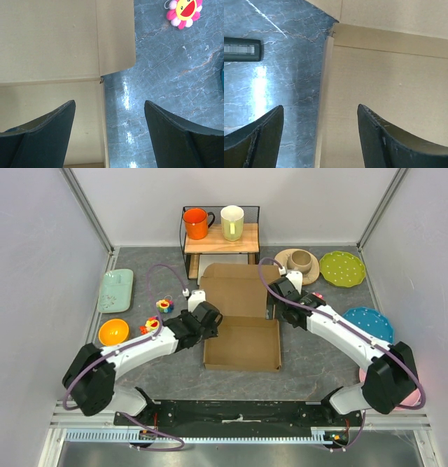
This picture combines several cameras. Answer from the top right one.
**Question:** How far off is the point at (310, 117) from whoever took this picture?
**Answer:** Roughly 22.9 cm.

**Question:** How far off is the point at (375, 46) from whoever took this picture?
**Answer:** Roughly 21.9 cm.

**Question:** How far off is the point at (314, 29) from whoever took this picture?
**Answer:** Roughly 21.9 cm.

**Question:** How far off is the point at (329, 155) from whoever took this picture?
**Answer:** Roughly 23.6 cm.

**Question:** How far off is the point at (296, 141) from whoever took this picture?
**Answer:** Roughly 22.9 cm.

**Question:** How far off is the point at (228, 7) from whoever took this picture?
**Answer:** Roughly 20.0 cm.

